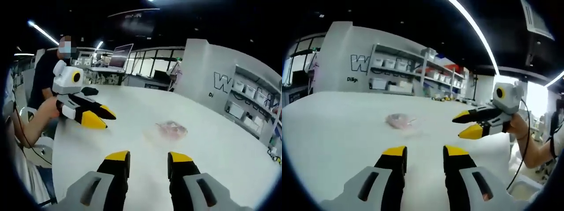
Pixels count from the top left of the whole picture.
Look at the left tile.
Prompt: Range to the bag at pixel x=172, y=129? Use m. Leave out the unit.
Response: 0.30

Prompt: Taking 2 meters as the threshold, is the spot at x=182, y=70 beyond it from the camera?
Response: Yes.

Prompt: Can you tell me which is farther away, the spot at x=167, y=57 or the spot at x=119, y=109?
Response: spot at x=167, y=57

